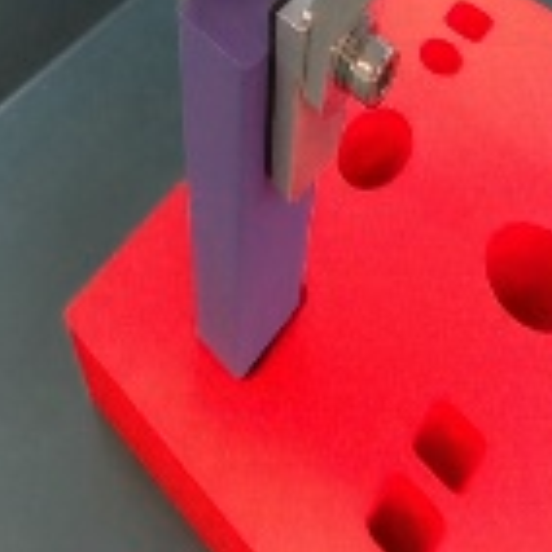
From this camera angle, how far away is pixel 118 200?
288mm

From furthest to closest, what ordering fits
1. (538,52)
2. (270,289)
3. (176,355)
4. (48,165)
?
(48,165) → (538,52) → (176,355) → (270,289)

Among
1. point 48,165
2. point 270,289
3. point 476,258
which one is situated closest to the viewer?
point 270,289

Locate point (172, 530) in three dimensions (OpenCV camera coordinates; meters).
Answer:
(-0.039, 0.071, 0.226)

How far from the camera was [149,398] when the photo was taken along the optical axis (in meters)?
0.195

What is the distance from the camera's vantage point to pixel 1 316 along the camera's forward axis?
0.258 meters

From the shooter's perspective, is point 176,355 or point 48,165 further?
point 48,165

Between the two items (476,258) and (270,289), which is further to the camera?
(476,258)

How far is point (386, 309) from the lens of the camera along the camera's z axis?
8.42 inches

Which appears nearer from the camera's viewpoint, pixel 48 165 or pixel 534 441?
pixel 534 441

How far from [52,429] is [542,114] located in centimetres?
22.2

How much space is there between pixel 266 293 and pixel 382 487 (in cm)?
5.8

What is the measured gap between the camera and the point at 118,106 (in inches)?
12.35

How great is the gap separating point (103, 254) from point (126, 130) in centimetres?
5.9

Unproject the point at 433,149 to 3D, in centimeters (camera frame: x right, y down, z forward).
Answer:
(6.2, -3.8, 24.6)

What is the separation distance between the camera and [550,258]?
237 mm

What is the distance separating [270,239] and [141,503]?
0.356 feet

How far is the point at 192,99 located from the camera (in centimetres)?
13.6

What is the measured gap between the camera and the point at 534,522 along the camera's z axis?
0.186 metres

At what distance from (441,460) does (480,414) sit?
0.024 meters

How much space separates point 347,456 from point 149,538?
3.24 inches

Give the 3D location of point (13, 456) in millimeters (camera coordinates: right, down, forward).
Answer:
(-103, 54, 233)

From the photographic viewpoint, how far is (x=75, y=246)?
10.85 inches
